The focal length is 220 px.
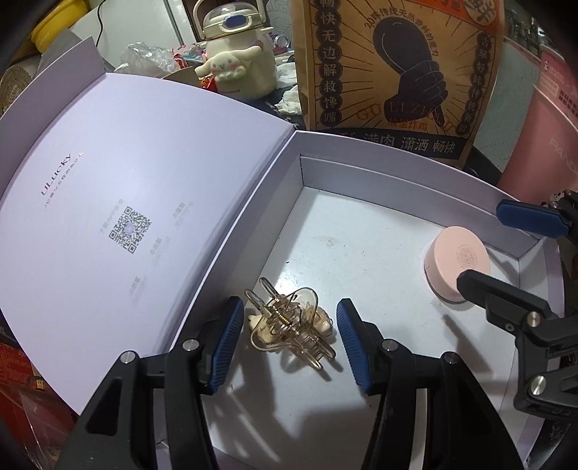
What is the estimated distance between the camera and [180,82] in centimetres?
14.3

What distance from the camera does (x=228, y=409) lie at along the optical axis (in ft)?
0.361

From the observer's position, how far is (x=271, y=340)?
0.332ft

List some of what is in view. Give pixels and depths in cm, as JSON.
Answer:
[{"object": "compact", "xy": [456, 262], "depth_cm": 11.1}, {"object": "cream cartoon bottle", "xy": [238, 62], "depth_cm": 20.2}, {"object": "box lid", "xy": [119, 203], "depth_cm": 9.0}, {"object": "open white box", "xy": [361, 231], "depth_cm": 15.5}]

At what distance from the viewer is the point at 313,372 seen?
117mm

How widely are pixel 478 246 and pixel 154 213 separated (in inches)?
7.85

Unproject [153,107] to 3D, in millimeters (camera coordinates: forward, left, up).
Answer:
(111, 93, 95)

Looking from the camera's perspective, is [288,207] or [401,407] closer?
[401,407]

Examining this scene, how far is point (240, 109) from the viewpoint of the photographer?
5.01 inches

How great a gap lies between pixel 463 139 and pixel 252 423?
0.267 m

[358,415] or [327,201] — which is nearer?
[358,415]

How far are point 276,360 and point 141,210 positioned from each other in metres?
0.114

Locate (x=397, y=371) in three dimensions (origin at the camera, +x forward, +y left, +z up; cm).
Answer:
(6.0, -3.8, -4.3)

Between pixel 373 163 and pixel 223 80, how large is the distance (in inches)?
9.24

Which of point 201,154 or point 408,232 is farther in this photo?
point 408,232

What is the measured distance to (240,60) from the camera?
0.201m

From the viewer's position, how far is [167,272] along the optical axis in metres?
0.089

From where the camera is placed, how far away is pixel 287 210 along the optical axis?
0.161 meters
